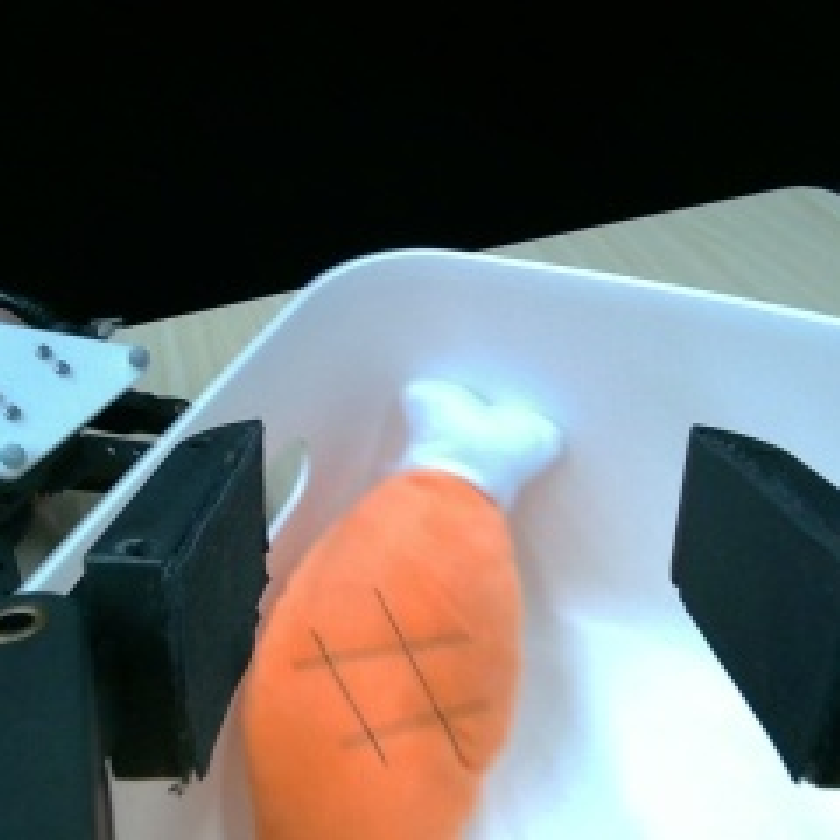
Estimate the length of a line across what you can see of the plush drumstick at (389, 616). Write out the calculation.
Physical size ≈ 7.2 cm
Opposite edges: (281, 598), (519, 638)
Size in pixels = √((519 − 281)² + (638 − 598)²) = 241 px
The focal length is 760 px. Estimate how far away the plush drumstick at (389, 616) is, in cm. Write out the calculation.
Distance from the camera = focal length × physical size ÷ size in pixels = 760 × 7.2 ÷ 241 = 22.7 cm
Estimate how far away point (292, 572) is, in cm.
23.7
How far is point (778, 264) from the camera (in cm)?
45.9
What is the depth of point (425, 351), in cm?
24.5
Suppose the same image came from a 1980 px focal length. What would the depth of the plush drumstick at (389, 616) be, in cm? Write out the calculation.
Distance from the camera = focal length × physical size ÷ size in pixels = 1980 × 7.2 ÷ 241 = 59.2 cm
